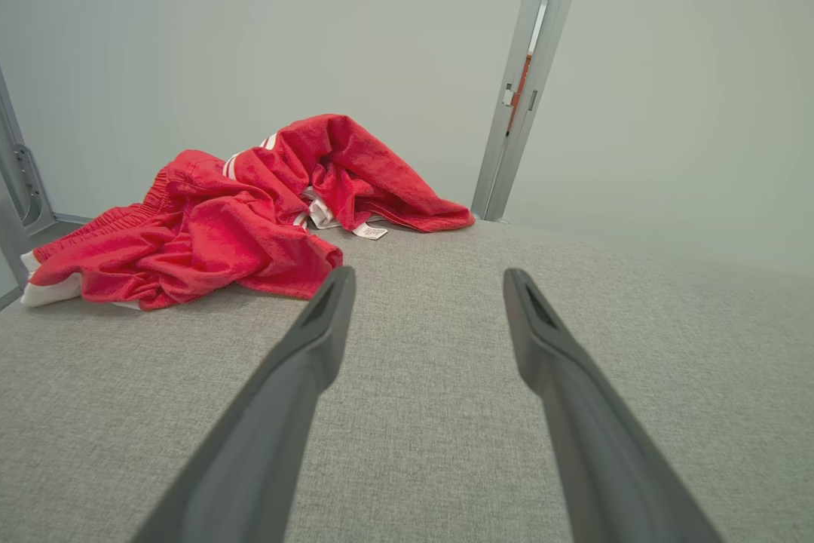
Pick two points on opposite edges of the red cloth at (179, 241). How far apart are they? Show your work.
Actual size ~ 31.9 cm
Edges: (30, 281), (421, 178)
Size in the image = sqrt((421 - 30)**2 + (281 - 178)**2) = 404 px
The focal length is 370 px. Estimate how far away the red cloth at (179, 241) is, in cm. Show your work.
Distance from the camera = focal length * actual size / size in the image = 370 * 31.9 / 404 = 29.2 cm
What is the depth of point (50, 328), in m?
0.24
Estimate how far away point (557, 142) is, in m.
0.71
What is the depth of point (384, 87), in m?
0.67
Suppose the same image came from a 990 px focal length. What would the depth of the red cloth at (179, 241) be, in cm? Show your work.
Distance from the camera = focal length * actual size / size in the image = 990 * 31.9 / 404 = 78.2 cm
